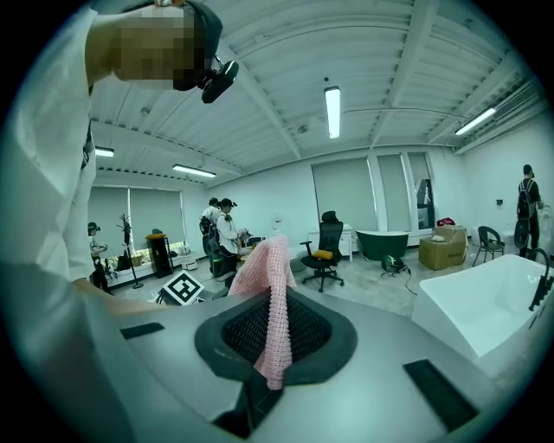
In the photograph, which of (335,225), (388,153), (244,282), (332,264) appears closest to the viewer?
(244,282)

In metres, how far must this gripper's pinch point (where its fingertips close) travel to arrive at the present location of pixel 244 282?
0.02

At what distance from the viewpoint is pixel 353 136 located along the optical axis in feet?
8.47

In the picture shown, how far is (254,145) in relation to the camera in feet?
9.04

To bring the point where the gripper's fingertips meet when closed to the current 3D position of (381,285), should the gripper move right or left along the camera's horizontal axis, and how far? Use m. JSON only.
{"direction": "right", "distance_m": 1.544}

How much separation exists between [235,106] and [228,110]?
14.1 cm

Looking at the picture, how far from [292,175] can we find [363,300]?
333.4cm

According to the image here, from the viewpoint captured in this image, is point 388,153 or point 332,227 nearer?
point 332,227

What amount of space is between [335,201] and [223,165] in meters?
3.20

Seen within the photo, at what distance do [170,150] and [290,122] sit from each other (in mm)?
2349

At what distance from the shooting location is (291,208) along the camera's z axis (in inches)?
143.63

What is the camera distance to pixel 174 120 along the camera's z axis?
4.613 feet

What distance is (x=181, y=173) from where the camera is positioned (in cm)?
328.1

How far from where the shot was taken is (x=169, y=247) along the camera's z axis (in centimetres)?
308.3

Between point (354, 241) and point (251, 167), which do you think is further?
point (251, 167)

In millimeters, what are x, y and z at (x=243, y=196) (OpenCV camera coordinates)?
(-1180, -824, 4124)

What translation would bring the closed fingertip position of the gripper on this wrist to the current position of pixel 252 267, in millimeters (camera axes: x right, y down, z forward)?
(-17, -14, 1)

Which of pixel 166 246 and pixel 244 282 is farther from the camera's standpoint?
pixel 166 246

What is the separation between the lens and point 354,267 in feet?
7.78

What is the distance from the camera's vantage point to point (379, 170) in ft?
9.14

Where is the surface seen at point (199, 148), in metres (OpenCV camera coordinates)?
(-1.768, -1.624, 2.386)

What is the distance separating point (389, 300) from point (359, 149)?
352.0 centimetres

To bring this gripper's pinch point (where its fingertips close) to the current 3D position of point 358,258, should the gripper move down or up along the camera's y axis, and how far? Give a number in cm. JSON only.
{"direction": "down", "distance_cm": 81.8}

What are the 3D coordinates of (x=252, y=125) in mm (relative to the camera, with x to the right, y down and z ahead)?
(-505, -1765, 2051)

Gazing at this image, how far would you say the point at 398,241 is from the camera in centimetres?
219.9

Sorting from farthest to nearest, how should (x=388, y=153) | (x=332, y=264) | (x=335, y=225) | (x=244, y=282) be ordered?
1. (x=388, y=153)
2. (x=335, y=225)
3. (x=332, y=264)
4. (x=244, y=282)

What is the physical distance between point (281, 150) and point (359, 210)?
2585 mm
